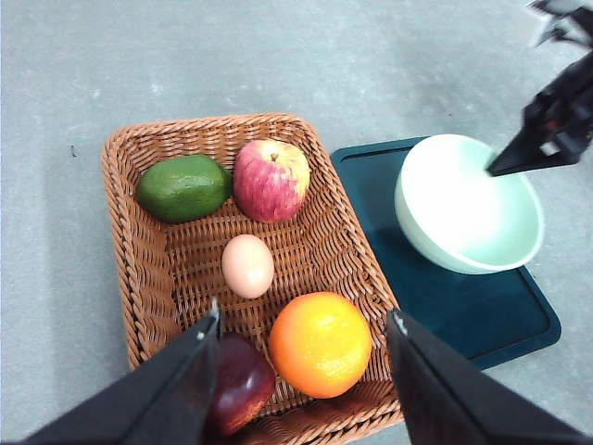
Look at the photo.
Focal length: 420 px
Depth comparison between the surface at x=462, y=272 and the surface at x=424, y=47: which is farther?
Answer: surface at x=424, y=47
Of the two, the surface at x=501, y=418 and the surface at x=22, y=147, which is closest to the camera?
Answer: surface at x=501, y=418
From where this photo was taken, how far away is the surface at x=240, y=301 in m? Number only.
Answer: 0.368
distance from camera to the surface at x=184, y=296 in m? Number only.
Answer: 0.358
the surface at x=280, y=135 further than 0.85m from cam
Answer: no
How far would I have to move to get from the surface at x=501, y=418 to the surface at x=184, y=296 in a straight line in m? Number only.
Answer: 0.318
